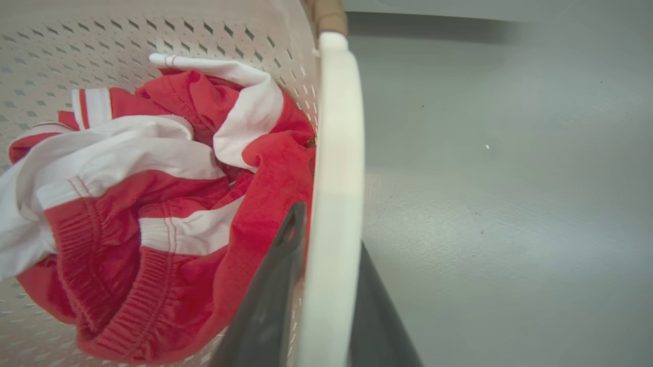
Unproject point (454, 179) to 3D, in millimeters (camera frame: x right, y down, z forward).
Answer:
(103, -21, 205)

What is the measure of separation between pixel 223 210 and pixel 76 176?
0.071m

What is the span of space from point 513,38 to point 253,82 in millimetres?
227

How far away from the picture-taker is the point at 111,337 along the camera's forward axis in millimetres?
110

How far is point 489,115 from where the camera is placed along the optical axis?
209 millimetres

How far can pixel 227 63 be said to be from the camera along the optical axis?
0.150 m

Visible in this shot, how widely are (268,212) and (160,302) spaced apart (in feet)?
0.231

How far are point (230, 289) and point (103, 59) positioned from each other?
0.597ft

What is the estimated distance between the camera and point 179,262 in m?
0.140

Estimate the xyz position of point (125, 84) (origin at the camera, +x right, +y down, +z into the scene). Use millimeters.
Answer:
(-153, -90, 183)

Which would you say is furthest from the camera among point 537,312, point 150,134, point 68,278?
point 537,312

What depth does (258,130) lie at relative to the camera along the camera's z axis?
158 mm

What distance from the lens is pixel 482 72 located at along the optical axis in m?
0.214

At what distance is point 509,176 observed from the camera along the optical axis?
0.656 feet

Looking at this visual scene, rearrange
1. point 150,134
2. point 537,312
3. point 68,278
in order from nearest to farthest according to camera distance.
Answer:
point 68,278
point 150,134
point 537,312

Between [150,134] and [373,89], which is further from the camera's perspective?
[373,89]

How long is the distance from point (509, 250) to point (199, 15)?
25.6 centimetres

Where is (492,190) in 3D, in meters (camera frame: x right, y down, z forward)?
(0.131, -0.011, 0.200)

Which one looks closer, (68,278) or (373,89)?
(68,278)

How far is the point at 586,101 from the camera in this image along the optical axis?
0.660 feet

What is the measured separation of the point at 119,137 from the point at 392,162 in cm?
18.4

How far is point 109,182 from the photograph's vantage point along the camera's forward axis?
0.121m
